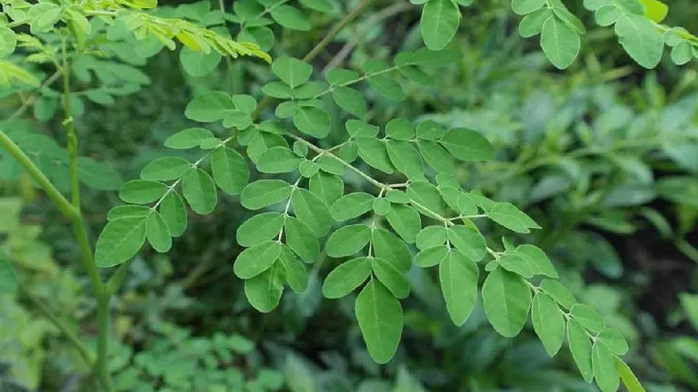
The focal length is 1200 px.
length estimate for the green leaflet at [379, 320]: 21 millimeters
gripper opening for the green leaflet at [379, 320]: 11 millimeters
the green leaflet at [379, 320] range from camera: 301 millimeters
